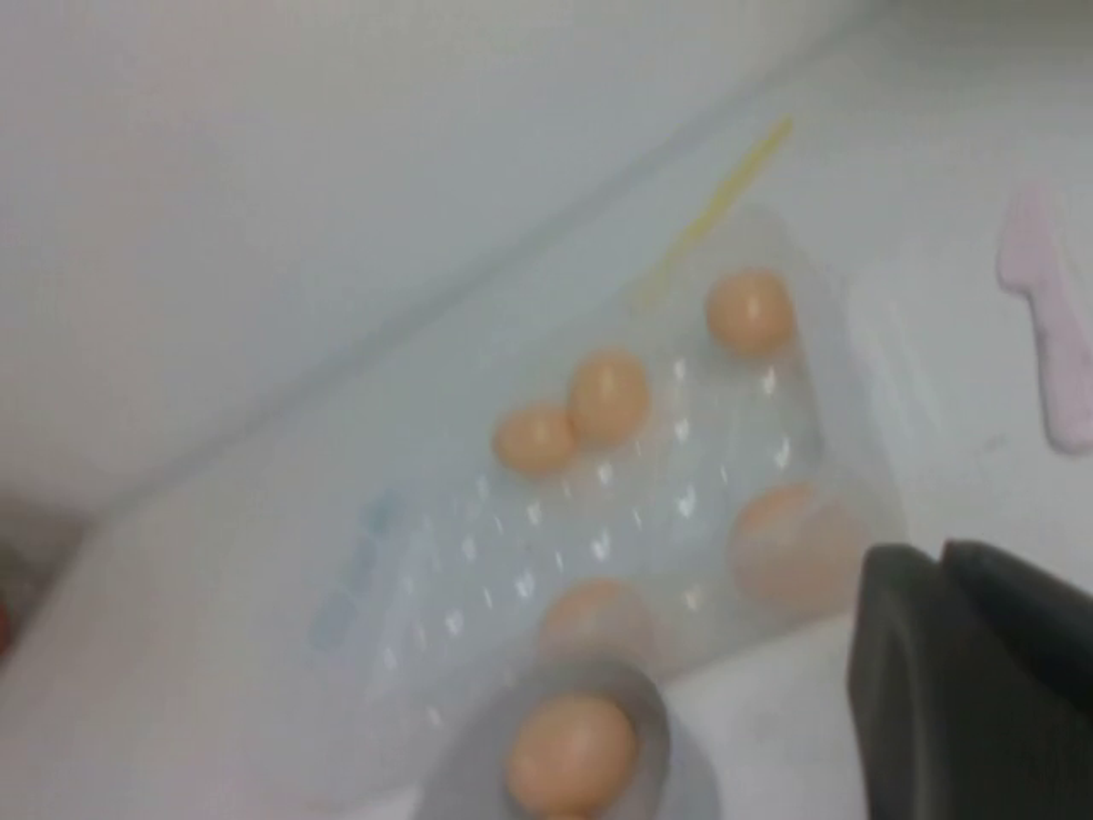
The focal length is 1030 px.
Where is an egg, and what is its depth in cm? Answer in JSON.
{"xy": [571, 761], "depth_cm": 37.4}
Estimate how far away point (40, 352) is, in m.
0.946
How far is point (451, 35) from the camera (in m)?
0.729
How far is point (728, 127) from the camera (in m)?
0.743
